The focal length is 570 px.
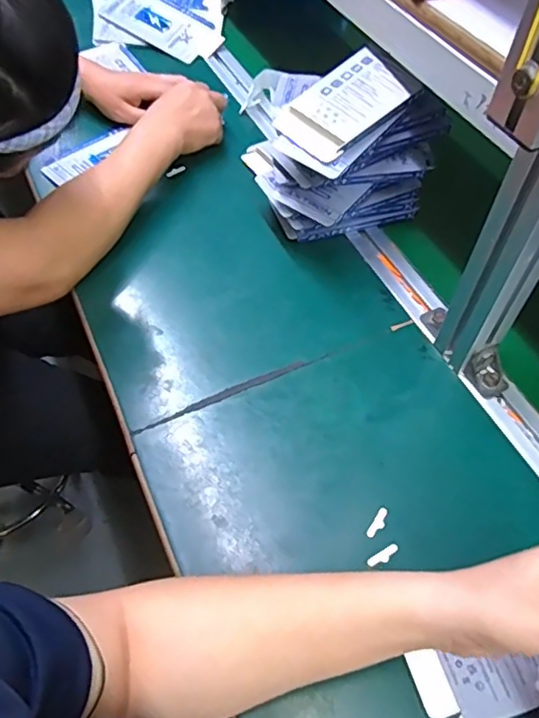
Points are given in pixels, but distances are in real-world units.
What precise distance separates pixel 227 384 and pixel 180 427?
0.196 ft

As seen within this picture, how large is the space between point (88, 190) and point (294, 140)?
204 millimetres

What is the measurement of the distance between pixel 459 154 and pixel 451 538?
1.298 ft

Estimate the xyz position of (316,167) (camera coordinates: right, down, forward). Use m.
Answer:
(0.043, -0.172, 0.510)

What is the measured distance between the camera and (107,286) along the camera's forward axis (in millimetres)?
589

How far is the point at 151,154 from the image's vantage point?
60.6 centimetres

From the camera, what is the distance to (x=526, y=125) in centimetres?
31.4

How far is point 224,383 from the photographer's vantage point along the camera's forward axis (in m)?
0.525

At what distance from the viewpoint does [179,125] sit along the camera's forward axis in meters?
0.634

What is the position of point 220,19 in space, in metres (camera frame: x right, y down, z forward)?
(-0.074, -0.516, 0.861)

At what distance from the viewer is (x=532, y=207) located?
382mm

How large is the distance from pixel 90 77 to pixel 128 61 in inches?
6.44

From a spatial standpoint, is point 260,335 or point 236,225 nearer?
point 260,335

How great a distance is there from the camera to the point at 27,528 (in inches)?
42.70

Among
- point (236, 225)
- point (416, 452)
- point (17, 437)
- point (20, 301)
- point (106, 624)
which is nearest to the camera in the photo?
point (106, 624)

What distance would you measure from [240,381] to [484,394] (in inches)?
8.78

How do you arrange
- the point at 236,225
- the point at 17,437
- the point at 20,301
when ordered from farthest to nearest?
the point at 17,437, the point at 236,225, the point at 20,301

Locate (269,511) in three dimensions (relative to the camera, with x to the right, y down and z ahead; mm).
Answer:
(0, 122, 454)

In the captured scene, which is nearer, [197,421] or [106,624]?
[106,624]

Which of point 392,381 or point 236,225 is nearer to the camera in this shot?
point 392,381

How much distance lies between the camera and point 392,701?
1.247ft

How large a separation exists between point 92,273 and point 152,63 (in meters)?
0.421

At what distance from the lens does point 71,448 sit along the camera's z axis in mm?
856
